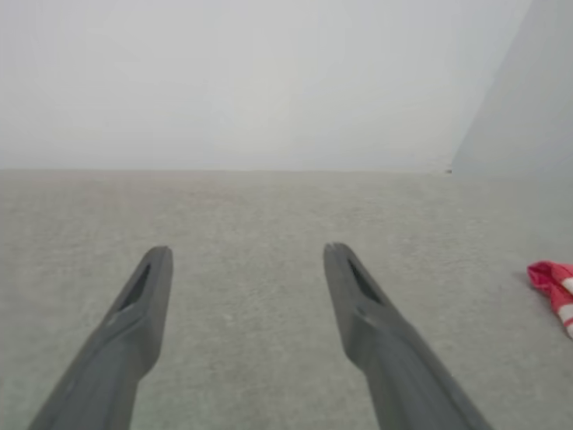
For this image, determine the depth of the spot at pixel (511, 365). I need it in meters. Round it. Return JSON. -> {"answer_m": 0.21}
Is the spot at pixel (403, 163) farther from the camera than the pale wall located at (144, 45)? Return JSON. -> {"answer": true}
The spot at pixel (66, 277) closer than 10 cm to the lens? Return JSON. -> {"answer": false}
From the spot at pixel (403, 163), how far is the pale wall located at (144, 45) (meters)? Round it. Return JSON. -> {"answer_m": 0.48}
